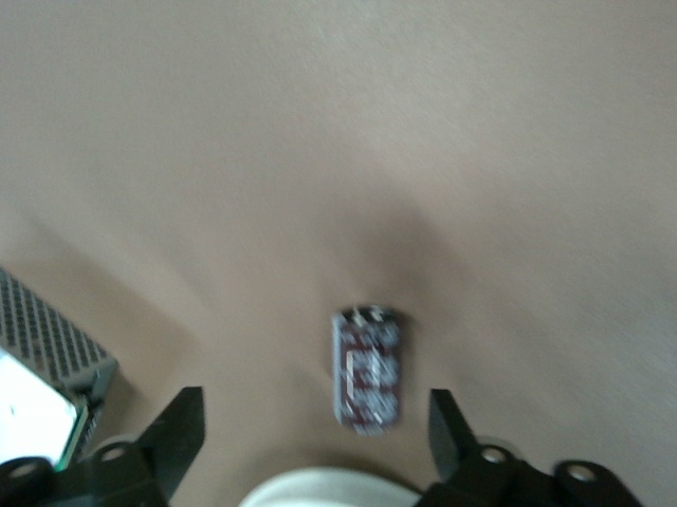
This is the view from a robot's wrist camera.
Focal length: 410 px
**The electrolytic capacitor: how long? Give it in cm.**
5.4

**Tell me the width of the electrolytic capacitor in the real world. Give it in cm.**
2.7

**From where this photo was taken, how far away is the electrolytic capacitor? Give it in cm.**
16.5

